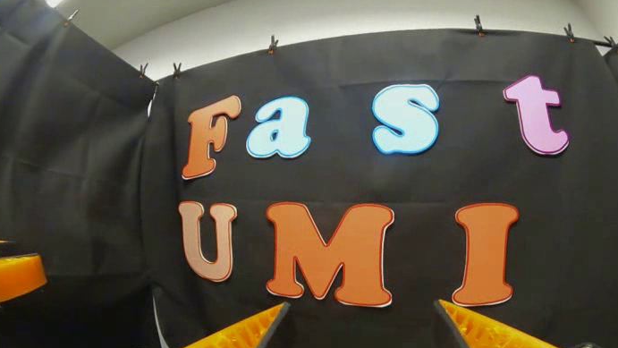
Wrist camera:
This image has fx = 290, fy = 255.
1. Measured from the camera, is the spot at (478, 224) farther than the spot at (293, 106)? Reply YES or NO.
NO
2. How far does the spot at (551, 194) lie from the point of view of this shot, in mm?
538
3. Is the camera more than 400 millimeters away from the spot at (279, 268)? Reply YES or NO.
YES
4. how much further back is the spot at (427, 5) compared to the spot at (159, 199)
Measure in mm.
624
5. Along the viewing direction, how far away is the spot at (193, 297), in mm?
863
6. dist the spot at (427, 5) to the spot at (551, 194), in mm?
1814
